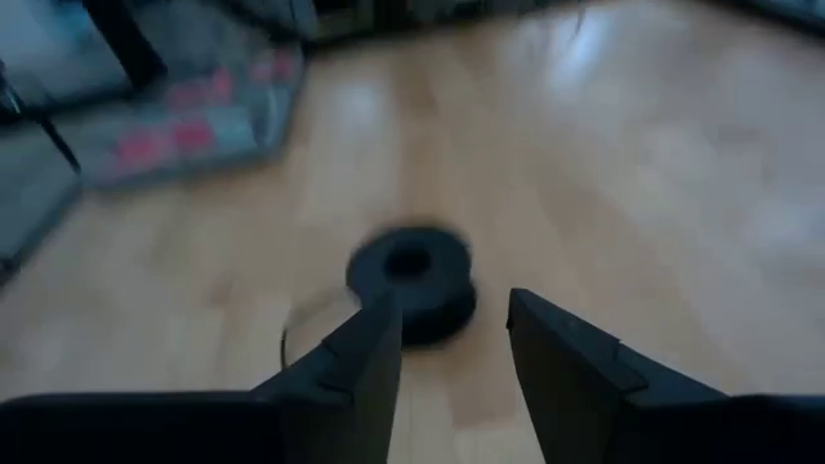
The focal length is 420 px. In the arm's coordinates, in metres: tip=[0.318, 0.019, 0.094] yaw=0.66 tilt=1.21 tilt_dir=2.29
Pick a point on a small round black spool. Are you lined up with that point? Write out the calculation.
Small round black spool: at (410, 263)
Spot straight below the gripper: (483, 458)
Error right in the image ≈ -0.026 m
Error up in the image ≈ 0.090 m
Image right, in the arm's axes = (cos(yaw), sin(yaw)) = (cos(0.66), sin(0.66)) = (0.790, 0.613)
Image up, in the arm's axes = (-sin(yaw), cos(yaw)) = (-0.613, 0.790)
Move = error right × image right + error up × image up = -0.026 × (0.790, 0.613) + 0.090 × (-0.613, 0.790) = (-0.076, 0.055) m
Target = tip + move = (0.318, 0.019) + (-0.076, 0.055) = (0.242, 0.074) m
Length of the move = √((-0.076)² + 0.055²) = 0.094 m
Lined up (within 0.02 m)? 0.094 ≥ 0.02, so no
